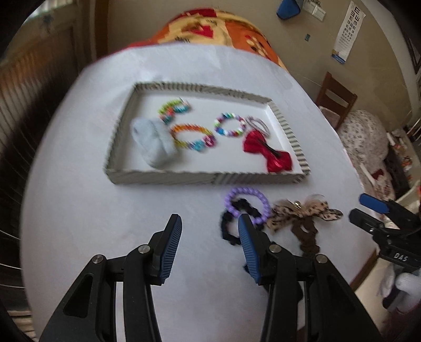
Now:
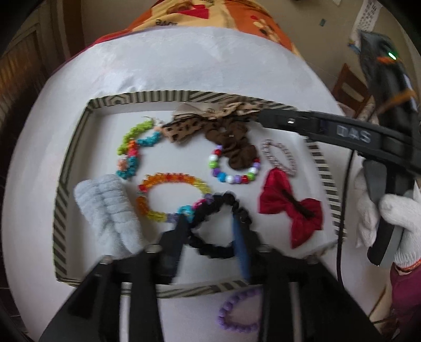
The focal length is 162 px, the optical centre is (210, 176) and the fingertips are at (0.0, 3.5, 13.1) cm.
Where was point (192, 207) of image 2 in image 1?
[203, 141]
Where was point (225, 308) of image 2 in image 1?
[230, 194]
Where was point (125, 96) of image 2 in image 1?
[161, 84]
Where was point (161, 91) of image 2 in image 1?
[184, 84]
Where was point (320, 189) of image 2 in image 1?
[288, 146]
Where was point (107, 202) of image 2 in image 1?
[156, 127]
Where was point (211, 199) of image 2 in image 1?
[214, 140]
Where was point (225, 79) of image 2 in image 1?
[223, 81]
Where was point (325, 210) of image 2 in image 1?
[293, 158]
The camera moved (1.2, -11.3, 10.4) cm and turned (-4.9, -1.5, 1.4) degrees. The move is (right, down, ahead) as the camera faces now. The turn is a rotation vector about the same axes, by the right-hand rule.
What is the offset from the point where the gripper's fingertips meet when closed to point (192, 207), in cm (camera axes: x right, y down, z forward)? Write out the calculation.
Match in image 1: (203, 141)
Lens distortion: small
Without the rotation = (203, 141) rotated by (4.9, 1.5, -1.4) degrees = (206, 126)
Disparity in y = 126 - 207 = -81 px
Pixels from centre = 126 - 176 = -50 px
Depth = (focal length * move down - pixels from centre * move ahead) / disparity = (162 * (-11.3) - (-50) * 10.4) / (-81) = (-1830.6 - (-520)) / (-81) = -1310.6 / (-81) = 16.2 cm
Right of the camera = (x - centre x) * depth / focal length = (192 - 210) * 16.2 / 162 = -1.8 cm
Down from the camera = (y - centre y) * depth / focal length = (207 - 176) * 16.2 / 162 = 3.1 cm
From the fingertips = (right, down, depth) - fingertips = (-1.8, 3.1, 16.2) - (0.0, 3.5, 13.1) = (-1.8, -0.4, 3.1) cm
Between the fingers? no
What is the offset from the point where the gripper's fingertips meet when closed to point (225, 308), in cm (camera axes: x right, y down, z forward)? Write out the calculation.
Match in image 1: (230, 194)
Lens distortion: too large to triangulate
Estimated depth ≈ 12.2 cm
Right of the camera ≈ 1.6 cm
Down from the camera ≈ 13.2 cm
From the fingertips = (right, down, depth) - fingertips = (1.6, 13.2, 12.2) - (0.0, 3.5, 13.1) = (1.6, 9.7, -0.9) cm
Between the fingers? no
